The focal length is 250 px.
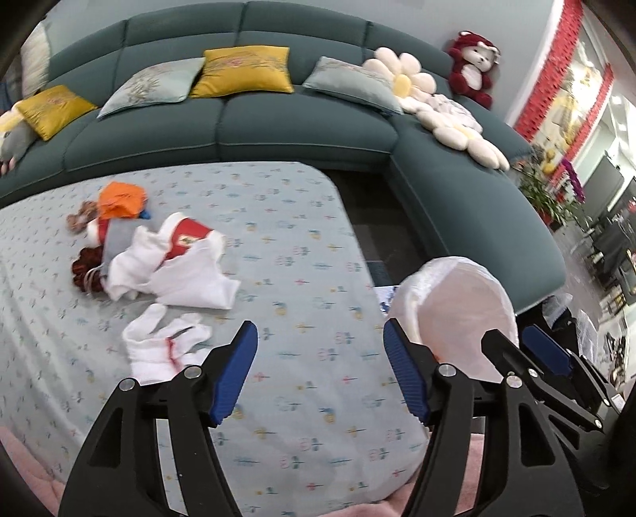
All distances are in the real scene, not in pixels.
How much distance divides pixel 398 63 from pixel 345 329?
1492mm

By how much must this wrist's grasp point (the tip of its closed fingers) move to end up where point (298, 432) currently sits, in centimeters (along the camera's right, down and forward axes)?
(-2.1, 14.5, 7.7)

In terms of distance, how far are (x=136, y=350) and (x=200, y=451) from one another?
24.0cm

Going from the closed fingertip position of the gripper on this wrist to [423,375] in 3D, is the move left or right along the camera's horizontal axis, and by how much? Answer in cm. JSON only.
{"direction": "right", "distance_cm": 3.8}

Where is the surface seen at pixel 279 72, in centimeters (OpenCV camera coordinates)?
(-16.5, -77.7, 80.2)

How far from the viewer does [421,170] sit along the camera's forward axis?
2.520ft

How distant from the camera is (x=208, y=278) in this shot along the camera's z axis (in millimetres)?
274

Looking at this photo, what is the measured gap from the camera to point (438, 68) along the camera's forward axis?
1145mm

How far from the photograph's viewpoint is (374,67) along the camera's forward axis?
1.013 m

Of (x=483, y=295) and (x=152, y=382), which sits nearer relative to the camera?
(x=152, y=382)

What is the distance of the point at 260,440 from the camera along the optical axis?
0.194 metres

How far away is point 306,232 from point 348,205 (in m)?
0.803

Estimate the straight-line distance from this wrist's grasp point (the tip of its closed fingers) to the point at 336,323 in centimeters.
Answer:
17.0

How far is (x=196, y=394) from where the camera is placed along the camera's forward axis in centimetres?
6.5

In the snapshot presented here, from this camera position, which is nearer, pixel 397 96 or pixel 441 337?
pixel 441 337

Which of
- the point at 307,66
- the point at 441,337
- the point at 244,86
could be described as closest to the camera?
the point at 441,337

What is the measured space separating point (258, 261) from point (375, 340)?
0.601ft

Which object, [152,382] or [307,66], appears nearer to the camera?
[152,382]

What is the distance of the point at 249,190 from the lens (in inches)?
15.99

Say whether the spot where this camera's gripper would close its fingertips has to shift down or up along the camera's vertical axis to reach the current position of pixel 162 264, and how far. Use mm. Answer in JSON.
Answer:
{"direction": "up", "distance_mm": 28}

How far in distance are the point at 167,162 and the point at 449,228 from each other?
96.0 cm

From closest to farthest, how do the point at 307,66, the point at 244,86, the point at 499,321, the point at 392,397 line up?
the point at 392,397
the point at 499,321
the point at 244,86
the point at 307,66

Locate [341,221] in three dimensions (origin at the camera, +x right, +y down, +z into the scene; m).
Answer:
(0.037, -0.062, 0.404)

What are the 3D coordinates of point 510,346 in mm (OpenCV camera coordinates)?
(113, 52, 106)

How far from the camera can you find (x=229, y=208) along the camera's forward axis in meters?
0.373

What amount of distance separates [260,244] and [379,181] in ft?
3.673

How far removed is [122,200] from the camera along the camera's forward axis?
26.5 cm
